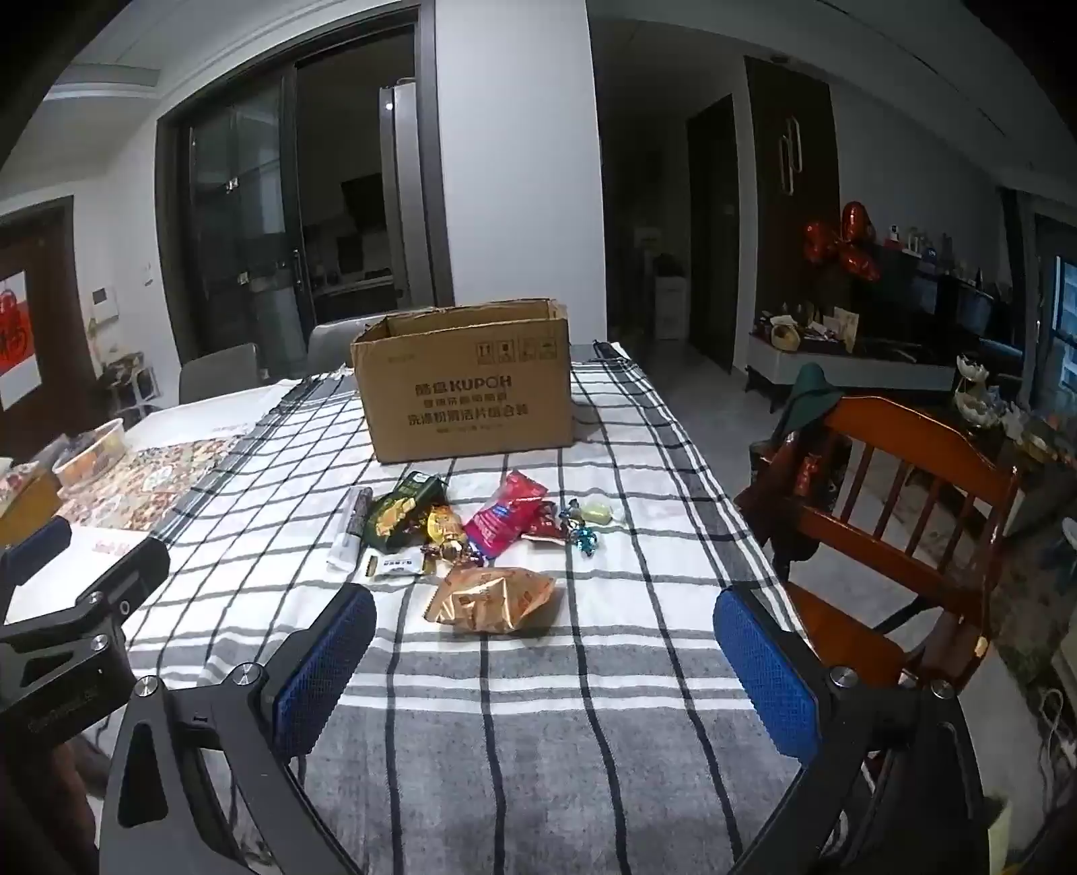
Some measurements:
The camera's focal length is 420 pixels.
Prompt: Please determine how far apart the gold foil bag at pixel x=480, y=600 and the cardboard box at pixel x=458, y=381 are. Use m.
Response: approx 0.247 m

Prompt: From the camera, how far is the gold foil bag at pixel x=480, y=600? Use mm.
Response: Approximately 258 mm.

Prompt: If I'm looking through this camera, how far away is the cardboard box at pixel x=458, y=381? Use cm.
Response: 42.4 cm or so.

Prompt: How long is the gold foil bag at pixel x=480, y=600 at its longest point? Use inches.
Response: I'd say 3.1 in.

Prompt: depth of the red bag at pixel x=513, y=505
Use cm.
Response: Close to 33.8 cm.

